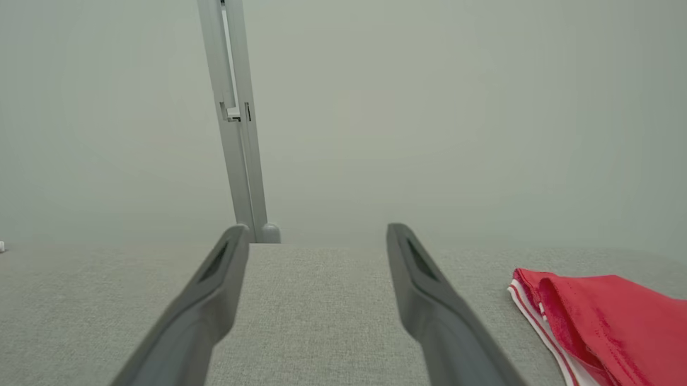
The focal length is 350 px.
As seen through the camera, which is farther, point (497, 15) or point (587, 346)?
point (497, 15)

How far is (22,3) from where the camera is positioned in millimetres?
583

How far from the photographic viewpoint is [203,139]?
0.682m

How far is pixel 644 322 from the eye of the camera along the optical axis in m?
0.268

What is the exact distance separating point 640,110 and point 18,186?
1.282 m

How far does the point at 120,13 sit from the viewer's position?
593 mm

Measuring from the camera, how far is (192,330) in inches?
2.79

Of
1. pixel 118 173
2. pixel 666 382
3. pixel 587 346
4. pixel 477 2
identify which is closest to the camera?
pixel 666 382

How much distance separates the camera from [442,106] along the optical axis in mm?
646

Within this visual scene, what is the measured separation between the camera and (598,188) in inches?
27.38

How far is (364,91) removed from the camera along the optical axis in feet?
2.096

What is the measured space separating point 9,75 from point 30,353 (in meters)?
0.679

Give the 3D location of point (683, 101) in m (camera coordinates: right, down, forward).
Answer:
(0.570, -0.154, 0.631)

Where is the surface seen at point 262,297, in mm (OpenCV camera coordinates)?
(-79, 103, 335)

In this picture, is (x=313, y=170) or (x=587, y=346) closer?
(x=587, y=346)

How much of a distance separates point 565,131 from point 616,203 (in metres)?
0.186

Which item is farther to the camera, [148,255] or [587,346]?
[148,255]

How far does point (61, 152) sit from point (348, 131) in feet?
2.058

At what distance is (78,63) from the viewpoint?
627mm

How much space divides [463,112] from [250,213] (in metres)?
0.462

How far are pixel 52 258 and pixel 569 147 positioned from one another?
83.8 cm

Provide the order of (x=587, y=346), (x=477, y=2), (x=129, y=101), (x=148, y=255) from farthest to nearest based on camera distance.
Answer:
(x=129, y=101), (x=477, y=2), (x=148, y=255), (x=587, y=346)

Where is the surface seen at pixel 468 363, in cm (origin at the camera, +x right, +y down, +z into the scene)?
(2.3, 3.2, 6.6)
